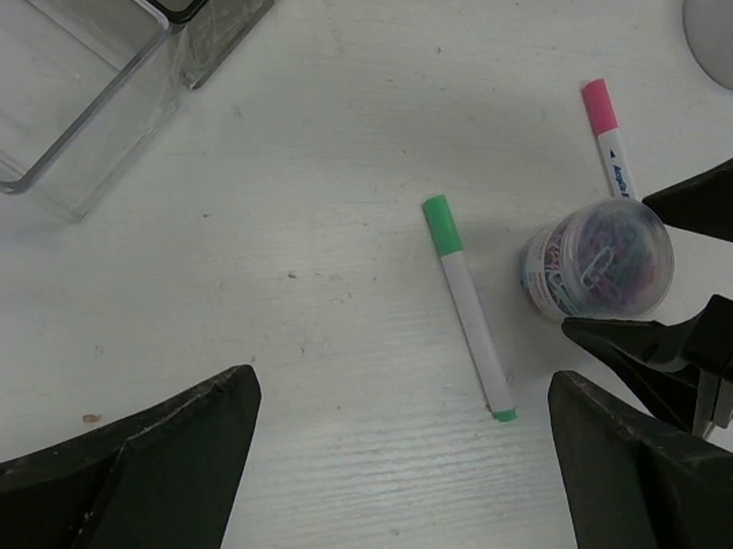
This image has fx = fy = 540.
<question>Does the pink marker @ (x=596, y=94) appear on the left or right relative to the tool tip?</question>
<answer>right</answer>
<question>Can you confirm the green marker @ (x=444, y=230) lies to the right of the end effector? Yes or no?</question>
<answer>yes</answer>
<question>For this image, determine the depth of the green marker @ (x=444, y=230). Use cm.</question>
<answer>27.5 cm</answer>
